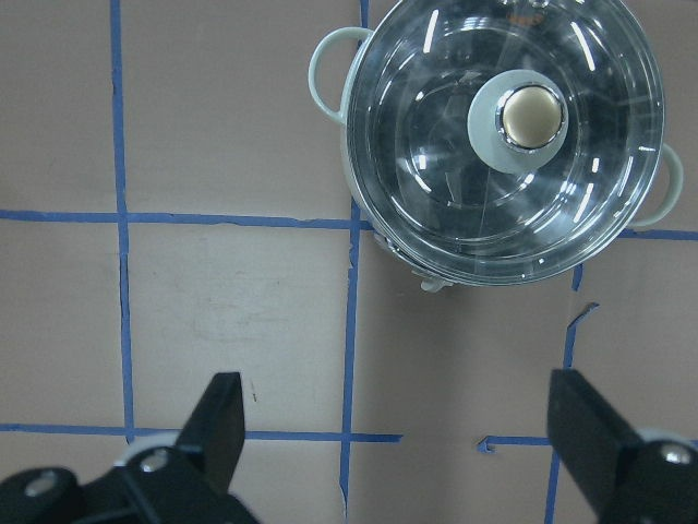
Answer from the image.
Prompt: What's the depth to the spot at [23, 335]?
Response: 541mm

Prompt: In this image, is the spot at [588, 155] over 200mm away from the camera? Return a boolean.
Response: True

Prompt: Which lies at the greater depth: the spot at [560, 361] or the spot at [468, 217]?
Response: The spot at [560, 361]

Prompt: Say the depth of the spot at [396, 397].
Response: 563mm

Prompt: Distance of the spot at [225, 62] from the lens?
Response: 499mm

Prompt: Let me know whether the spot at [116, 189] is farther from the camera than 700mm. Return a boolean.
Response: False

Prompt: What is the true 3D distance from the spot at [225, 62] to the spot at [23, 335]?
Response: 357mm

Prompt: Compute the norm of the vector from the spot at [468, 217] to the spot at [588, 155].
Response: 115mm

